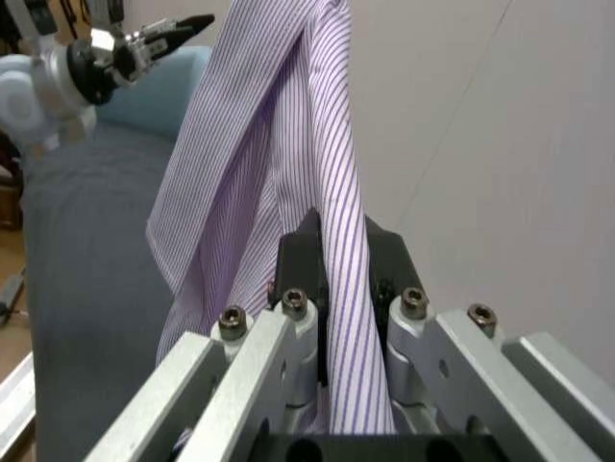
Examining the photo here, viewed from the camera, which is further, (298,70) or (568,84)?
(568,84)

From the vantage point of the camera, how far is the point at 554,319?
57.6 centimetres

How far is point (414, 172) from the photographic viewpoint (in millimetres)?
780

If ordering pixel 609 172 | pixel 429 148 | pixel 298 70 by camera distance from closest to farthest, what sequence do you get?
pixel 298 70 → pixel 609 172 → pixel 429 148

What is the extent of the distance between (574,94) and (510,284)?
0.282 metres

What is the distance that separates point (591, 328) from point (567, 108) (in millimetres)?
297

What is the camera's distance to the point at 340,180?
0.120 metres

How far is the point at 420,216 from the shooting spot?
0.769 meters

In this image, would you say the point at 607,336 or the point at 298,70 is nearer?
the point at 298,70

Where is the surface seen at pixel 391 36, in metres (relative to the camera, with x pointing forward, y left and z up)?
(0.826, -0.233, 0.388)

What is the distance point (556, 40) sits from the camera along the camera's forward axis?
57.4cm

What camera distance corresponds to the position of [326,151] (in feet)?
0.418

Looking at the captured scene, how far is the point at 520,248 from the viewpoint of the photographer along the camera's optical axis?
616mm

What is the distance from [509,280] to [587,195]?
0.169 meters

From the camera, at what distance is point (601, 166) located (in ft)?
1.750

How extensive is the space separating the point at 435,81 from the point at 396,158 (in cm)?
16.3

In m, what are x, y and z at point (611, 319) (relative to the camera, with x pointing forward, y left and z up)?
(0.524, -0.522, -0.111)

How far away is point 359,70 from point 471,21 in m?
0.300

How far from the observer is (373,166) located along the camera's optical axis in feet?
2.839

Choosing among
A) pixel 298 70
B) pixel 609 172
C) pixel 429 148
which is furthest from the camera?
pixel 429 148

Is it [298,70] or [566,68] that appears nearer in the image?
[298,70]

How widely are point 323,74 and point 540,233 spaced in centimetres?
63.6

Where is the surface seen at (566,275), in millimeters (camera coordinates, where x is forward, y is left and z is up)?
(565, -482, -60)
